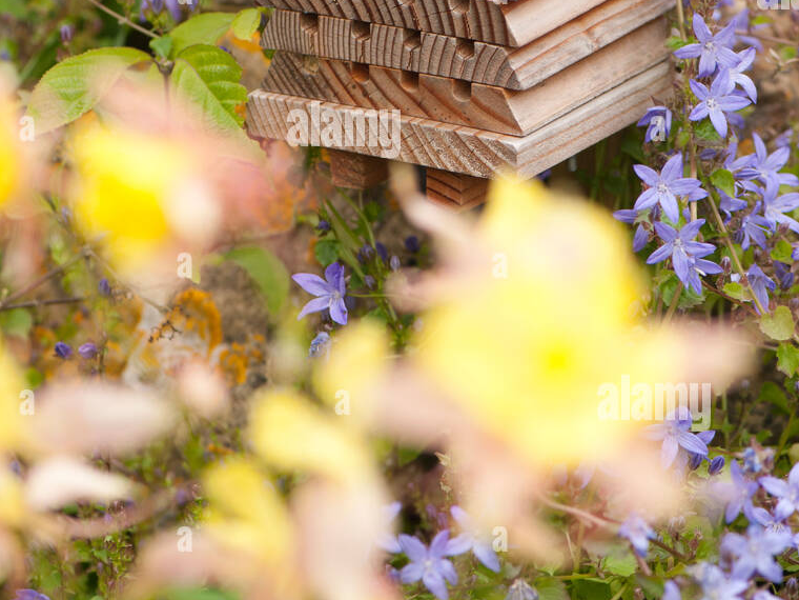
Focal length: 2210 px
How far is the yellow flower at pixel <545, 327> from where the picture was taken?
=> The depth is 0.494 meters.
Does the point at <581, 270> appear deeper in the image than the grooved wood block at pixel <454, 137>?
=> No
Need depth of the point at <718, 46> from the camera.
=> Estimated at 0.791 meters.
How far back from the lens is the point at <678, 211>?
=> I'd estimate 0.777 meters.
